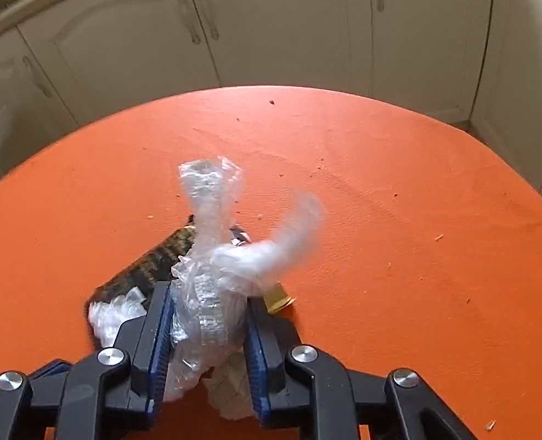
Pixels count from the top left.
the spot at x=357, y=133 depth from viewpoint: 21.8 centimetres
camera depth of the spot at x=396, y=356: 13.8 centimetres
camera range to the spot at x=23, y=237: 20.7 centimetres
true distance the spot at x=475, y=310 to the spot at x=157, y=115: 26.7 centimetres
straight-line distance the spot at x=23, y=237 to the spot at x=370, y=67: 91.0 centimetres
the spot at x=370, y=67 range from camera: 85.1 centimetres
